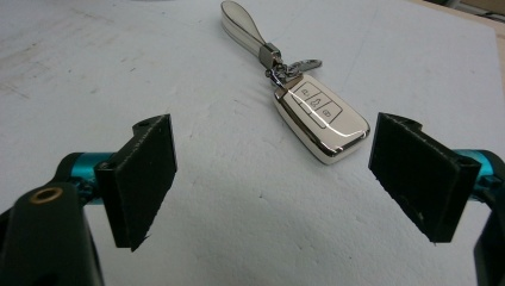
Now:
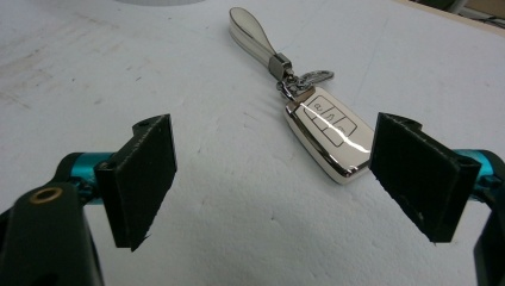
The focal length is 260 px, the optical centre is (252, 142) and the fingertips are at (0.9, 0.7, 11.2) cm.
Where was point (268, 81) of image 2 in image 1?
[258, 69]
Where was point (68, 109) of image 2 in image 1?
[65, 98]
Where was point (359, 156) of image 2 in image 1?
[344, 137]
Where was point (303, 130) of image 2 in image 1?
[291, 114]
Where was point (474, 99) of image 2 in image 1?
[460, 86]
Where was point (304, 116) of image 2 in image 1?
[292, 101]
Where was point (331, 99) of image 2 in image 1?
[318, 85]
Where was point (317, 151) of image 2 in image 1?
[305, 134]
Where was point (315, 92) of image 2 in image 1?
[302, 79]
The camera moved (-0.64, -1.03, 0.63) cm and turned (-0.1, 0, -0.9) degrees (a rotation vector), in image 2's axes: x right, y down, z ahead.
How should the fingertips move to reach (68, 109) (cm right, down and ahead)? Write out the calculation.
Same point in image 1: (65, 98)
Lens distortion: small
With the camera's turn undone = (65, 98) rotated by (0.1, 0, 0.9) degrees = (66, 95)
Shift in y = 95 - 109 = -14 px
Pixels from centre = 95 - 142 = -47 px
Depth = (focal length * move down - pixels from centre * move ahead) / shift = (260 * (-1.03) - (-47) * 0.63) / (-14) = (-267.8 - (-29.61)) / (-14) = -238.19 / (-14) = 17.0 cm
Right of the camera ≈ -12.2 cm
Down from the camera ≈ -2.2 cm
Offset = (right, down, depth) - fingertips = (-12.2, -2.2, 17.0) - (0.9, 0.7, 11.2) = (-13.1, -2.9, 5.8) cm
Between the fingers? no
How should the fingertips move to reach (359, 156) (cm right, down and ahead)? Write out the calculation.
Same point in image 1: (344, 137)
Lens distortion: small
With the camera's turn undone = (344, 137) rotated by (0.1, 0, 0.9) degrees = (344, 138)
Shift in y = 138 - 156 = -18 px
Pixels from centre = 138 - 142 = -4 px
Depth = (focal length * move down - pixels from centre * move ahead) / shift = (260 * (-1.03) - (-4) * 0.63) / (-18) = (-267.8 - (-2.52)) / (-18) = -265.28 / (-18) = 14.7 cm
Right of the camera = (x - centre x) * depth / focal length = (359 - 252) * 14.7 / 260 = 6.0 cm
Down from the camera = (y - centre y) * depth / focal length = (156 - 142) * 14.7 / 260 = 0.8 cm
Offset = (right, down, depth) - fingertips = (6.0, 0.8, 14.7) - (0.9, 0.7, 11.2) = (5.1, 0.1, 3.5) cm
Between the fingers? no
